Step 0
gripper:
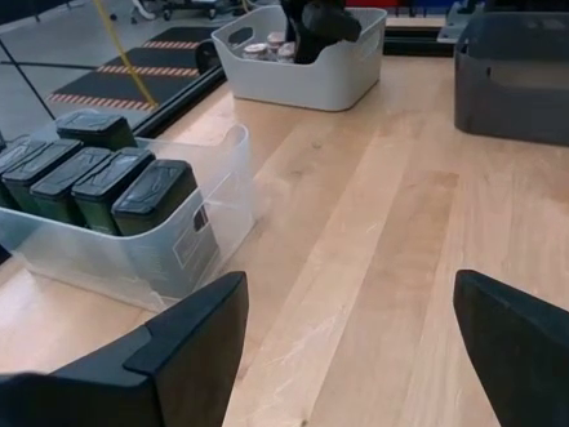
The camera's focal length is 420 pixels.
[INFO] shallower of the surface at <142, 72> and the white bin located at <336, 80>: The white bin located at <336, 80>
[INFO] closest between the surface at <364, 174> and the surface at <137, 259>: The surface at <137, 259>
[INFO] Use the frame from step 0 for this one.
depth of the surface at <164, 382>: 6 cm
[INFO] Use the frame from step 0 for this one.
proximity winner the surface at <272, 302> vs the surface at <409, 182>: The surface at <272, 302>
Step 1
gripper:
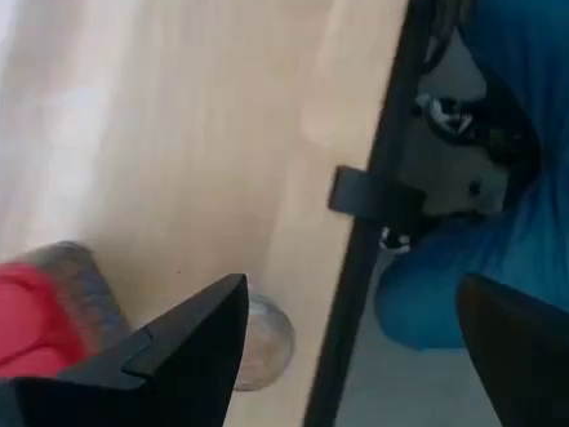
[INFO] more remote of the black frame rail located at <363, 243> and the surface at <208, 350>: The black frame rail located at <363, 243>
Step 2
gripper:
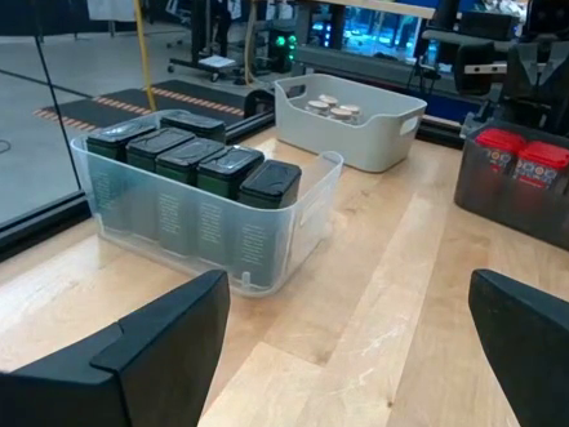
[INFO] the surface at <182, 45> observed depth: 531 cm
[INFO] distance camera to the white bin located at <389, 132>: 52 cm
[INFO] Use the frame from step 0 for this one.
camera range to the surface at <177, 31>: 394 cm
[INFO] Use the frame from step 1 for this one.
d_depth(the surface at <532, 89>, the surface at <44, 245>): 37 cm
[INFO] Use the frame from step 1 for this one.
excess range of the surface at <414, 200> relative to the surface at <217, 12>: 3 cm
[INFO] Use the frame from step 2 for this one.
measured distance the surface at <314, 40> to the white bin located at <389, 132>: 230 cm
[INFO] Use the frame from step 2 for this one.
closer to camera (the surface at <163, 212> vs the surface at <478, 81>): The surface at <163, 212>
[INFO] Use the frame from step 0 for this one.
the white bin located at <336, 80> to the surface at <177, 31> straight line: 394 cm
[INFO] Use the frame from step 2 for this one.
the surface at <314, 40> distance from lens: 261 cm
